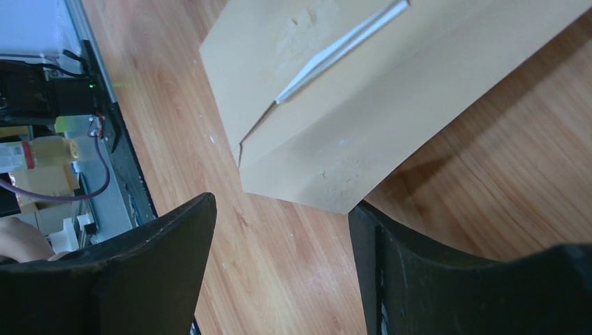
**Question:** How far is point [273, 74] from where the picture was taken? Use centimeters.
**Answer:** 19 cm

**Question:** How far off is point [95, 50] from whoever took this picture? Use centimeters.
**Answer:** 50 cm

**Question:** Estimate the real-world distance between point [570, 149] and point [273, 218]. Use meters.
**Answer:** 0.17 m

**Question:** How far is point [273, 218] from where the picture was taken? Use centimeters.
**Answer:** 22 cm

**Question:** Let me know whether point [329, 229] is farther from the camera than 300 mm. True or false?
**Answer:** false

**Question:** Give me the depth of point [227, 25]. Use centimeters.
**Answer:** 22 cm

